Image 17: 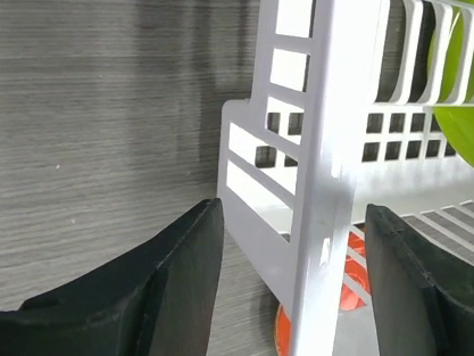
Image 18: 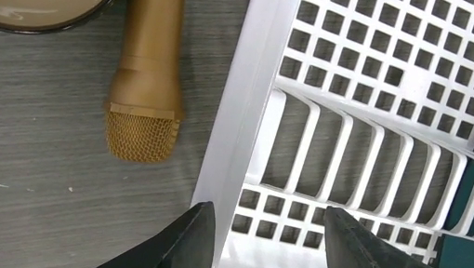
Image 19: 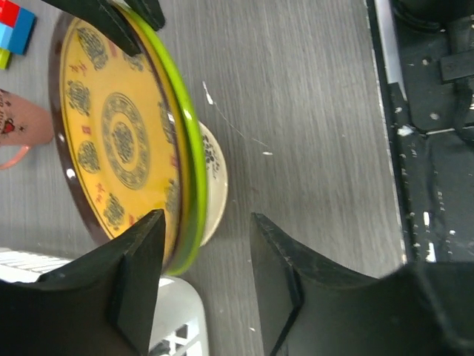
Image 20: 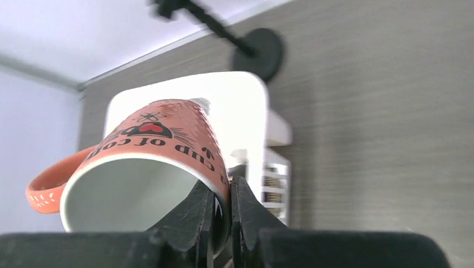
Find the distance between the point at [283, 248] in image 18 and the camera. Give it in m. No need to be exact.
The depth of the point at [283, 248] in image 18 is 0.30 m.
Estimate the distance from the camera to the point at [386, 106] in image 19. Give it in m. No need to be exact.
The depth of the point at [386, 106] in image 19 is 0.26 m.
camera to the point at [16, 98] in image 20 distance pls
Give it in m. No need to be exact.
The distance from the camera to the point at [16, 98] in image 20 comes out to 0.81 m.
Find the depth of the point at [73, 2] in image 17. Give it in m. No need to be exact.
From where the picture was taken, the point at [73, 2] in image 17 is about 0.23 m away.
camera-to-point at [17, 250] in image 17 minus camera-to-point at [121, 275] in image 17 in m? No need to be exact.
The distance from the camera to the point at [17, 250] in image 17 exceeds that to the point at [121, 275] in image 17 by 0.17 m.
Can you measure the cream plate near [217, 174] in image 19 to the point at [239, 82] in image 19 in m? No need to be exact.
Taking depth into account, the cream plate near [217, 174] in image 19 and the point at [239, 82] in image 19 are 0.09 m apart.
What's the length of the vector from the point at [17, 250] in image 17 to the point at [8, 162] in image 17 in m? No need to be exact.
The segment joining the point at [17, 250] in image 17 and the point at [8, 162] in image 17 has a length of 0.05 m.
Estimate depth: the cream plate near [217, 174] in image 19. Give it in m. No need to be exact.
The depth of the cream plate near [217, 174] in image 19 is 0.30 m.
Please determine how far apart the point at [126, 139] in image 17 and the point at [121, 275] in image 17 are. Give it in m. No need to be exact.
The point at [126, 139] in image 17 and the point at [121, 275] in image 17 sit about 0.18 m from each other.
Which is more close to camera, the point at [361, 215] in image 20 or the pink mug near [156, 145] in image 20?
For the point at [361, 215] in image 20 versus the pink mug near [156, 145] in image 20, closer to the camera is the pink mug near [156, 145] in image 20.
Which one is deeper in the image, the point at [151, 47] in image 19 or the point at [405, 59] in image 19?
Looking at the point at [405, 59] in image 19 and the point at [151, 47] in image 19, the one further back is the point at [405, 59] in image 19.
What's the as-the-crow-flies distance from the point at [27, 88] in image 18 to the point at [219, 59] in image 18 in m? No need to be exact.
In the real scene, the point at [27, 88] in image 18 and the point at [219, 59] in image 18 are separated by 0.13 m, point to point.
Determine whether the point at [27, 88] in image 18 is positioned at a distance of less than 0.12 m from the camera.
No
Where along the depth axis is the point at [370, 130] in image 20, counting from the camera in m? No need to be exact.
The point at [370, 130] in image 20 sits 0.42 m from the camera.
